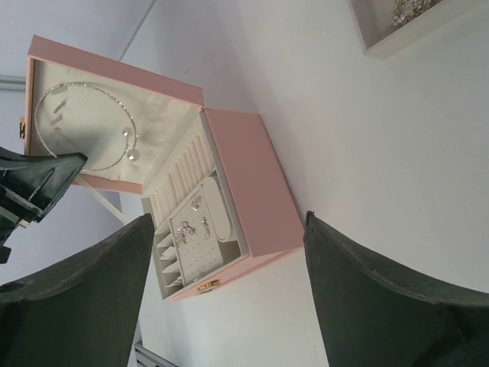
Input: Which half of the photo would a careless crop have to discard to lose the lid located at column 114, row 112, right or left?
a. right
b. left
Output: b. left
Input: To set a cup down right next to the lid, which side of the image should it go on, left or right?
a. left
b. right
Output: a. left
